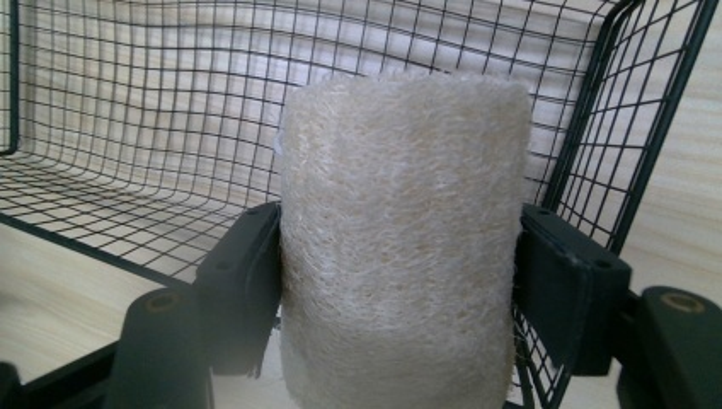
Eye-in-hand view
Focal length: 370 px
Which would the camera see as farther away: pixel (303, 174) or pixel (668, 106)? Pixel (668, 106)
Quick one: the loofah-like sponge at pixel (401, 247) or pixel (595, 140), which is farther out from the camera? Pixel (595, 140)
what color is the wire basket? Black or very dark green
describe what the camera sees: Black gripper jaws are holding a pale, rough-textured, loofah-like object over a dark wire basket on a light wood-look surface.
As seen in the photo, which lies farther from the camera: pixel (620, 55) or pixel (169, 23)? Pixel (169, 23)
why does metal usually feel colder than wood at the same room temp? Metal conducts heat away from your skin faster than wood does.
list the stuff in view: loofah-like sponge, wire basket, gripper jaws, wood-look surface
